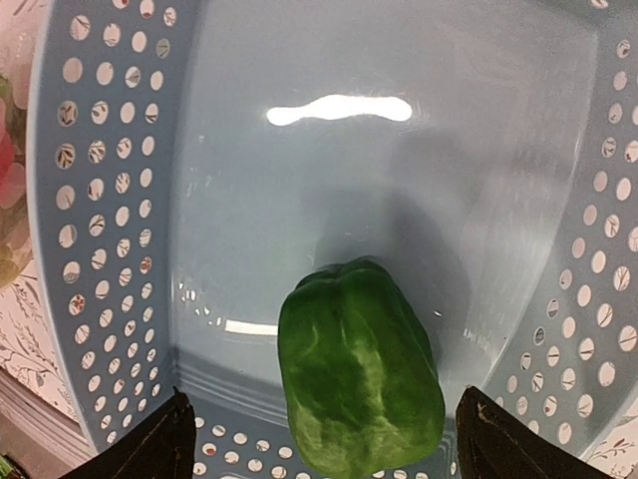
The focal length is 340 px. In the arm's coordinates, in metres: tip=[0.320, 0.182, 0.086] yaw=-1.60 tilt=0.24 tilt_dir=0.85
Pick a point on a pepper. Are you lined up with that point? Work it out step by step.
Pepper: pixel (361, 369)
Going straight down, the gripper lands at: (336, 368)
Error right in the picture ≈ 0.009 m
Error up in the picture ≈ 0.000 m
Picture right, in the arm's axes = (cos(yaw), sin(yaw)) = (cos(-1.60), sin(-1.60)) = (-0.029, -1.000)
Picture up, in the arm's axes = (-sin(yaw), cos(yaw)) = (1.000, -0.029)
Move = error right × picture right + error up × picture up = 0.009 × (-0.029, -1.000) + 0.000 × (1.000, -0.029) = (0.000, -0.009) m
Target = tip + move = (0.320, 0.182) + (0.000, -0.009) = (0.320, 0.173) m
Distance to move = √(0.000² + (-0.009)²) = 0.009 m
Lined up (within 0.02 m)? 0.009 < 0.02, so yes
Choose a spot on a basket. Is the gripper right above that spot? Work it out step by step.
Basket: pixel (100, 200)
Going straight down, the gripper lands at: (336, 368)
Error right in the picture ≈ -0.091 m
Error up in the picture ≈ 0.061 m
Picture right, in the arm's axes = (cos(yaw), sin(yaw)) = (cos(-1.60), sin(-1.60)) = (-0.029, -1.000)
Picture up, in the arm's axes = (-sin(yaw), cos(yaw)) = (1.000, -0.029)
Move = error right × picture right + error up × picture up = -0.091 × (-0.029, -1.000) + 0.061 × (1.000, -0.029) = (0.064, 0.089) m
Target = tip + move = (0.320, 0.182) + (0.064, 0.089) = (0.384, 0.271) m
Distance to move = √(0.064² + 0.089²) = 0.110 m
Lined up (within 0.02 m)? 0.110 ≥ 0.02, so no
